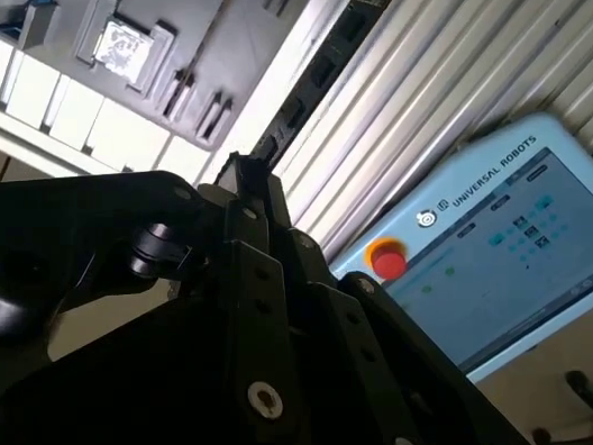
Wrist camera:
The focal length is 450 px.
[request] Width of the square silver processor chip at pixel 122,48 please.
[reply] Approximately 4 cm.
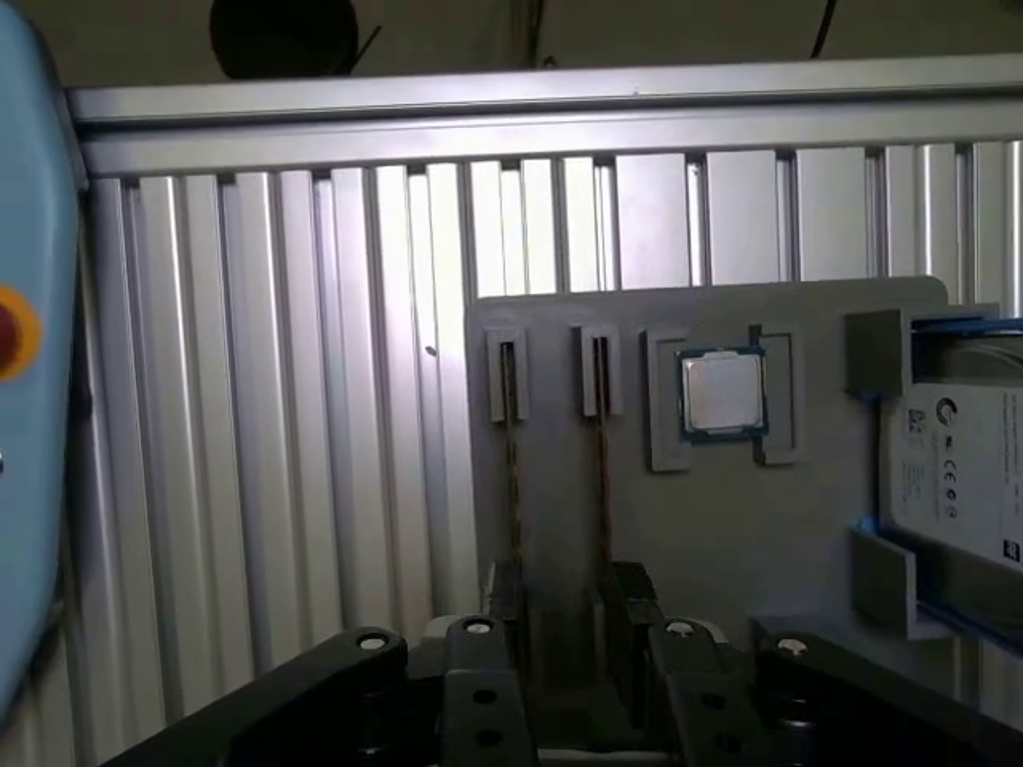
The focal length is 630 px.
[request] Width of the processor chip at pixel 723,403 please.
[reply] Approximately 3 cm.
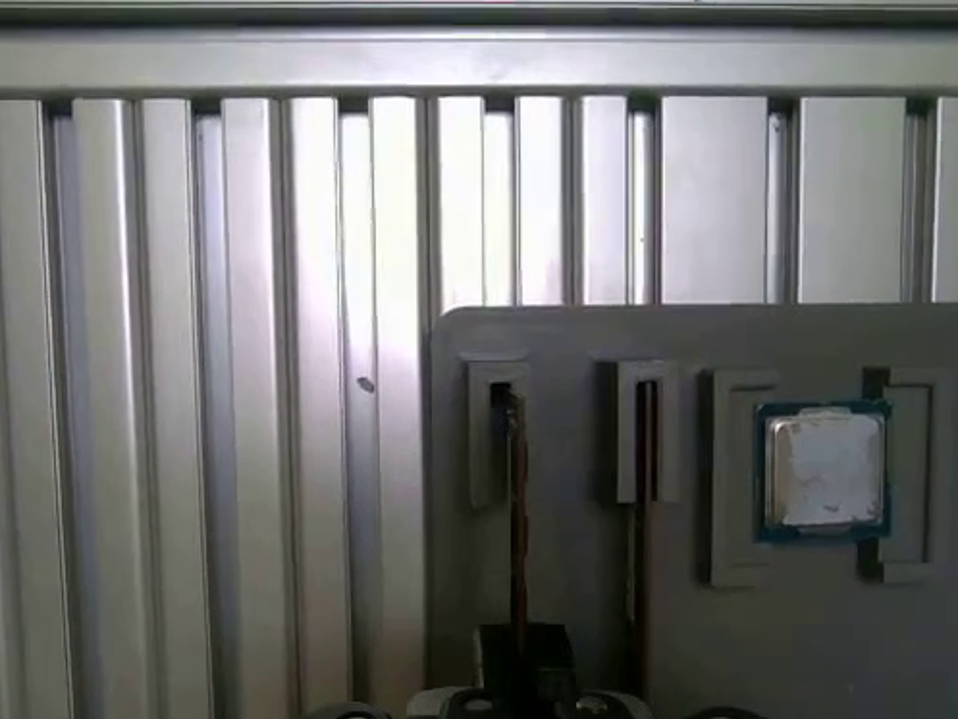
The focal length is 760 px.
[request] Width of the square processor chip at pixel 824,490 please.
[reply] Approximately 3 cm.
